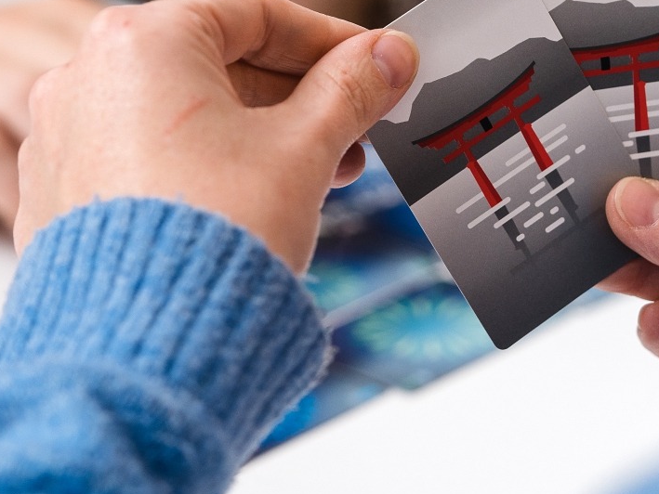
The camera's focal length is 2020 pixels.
foreground pick, the playing card at (504, 149) vs the knitted cuff at (164, 310) ... The knitted cuff.
